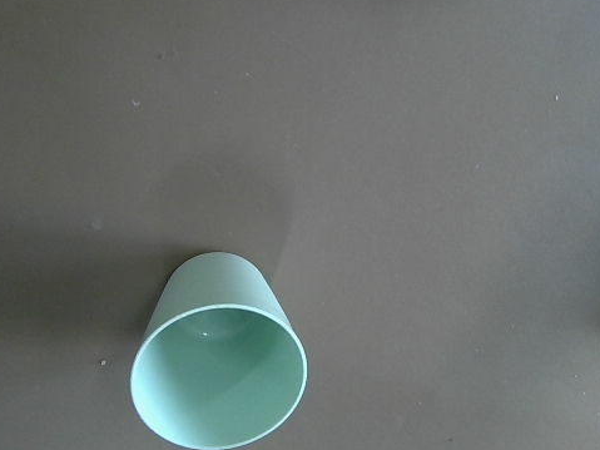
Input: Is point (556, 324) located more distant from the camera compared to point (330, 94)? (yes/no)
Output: Yes
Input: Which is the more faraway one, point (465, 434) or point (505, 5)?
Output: Point (465, 434)
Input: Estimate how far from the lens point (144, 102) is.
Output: 28.8 centimeters
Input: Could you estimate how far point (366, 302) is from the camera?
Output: 34.7 centimeters
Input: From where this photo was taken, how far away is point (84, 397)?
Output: 34.2 centimeters
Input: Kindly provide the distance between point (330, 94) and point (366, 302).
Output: 12.6 centimeters
